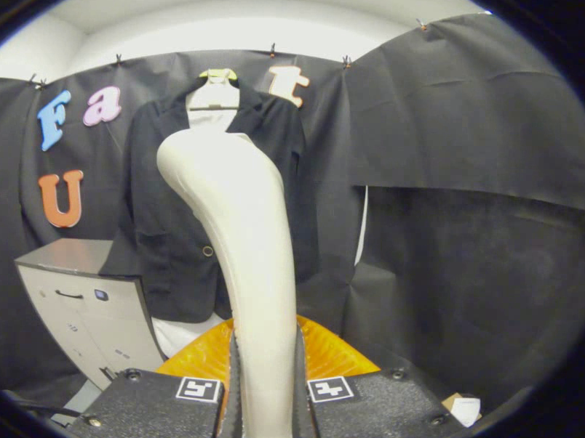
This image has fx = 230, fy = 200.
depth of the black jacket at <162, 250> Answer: Approx. 17.1 in.
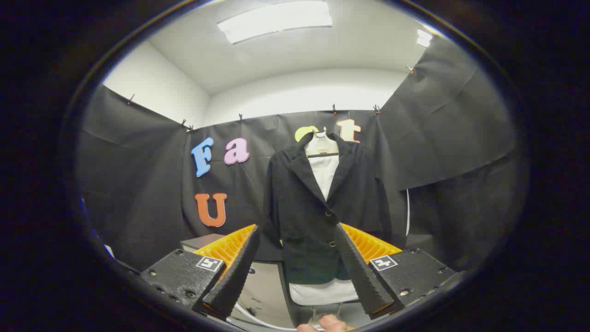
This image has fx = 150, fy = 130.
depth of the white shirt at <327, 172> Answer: Approx. 20.7 in.
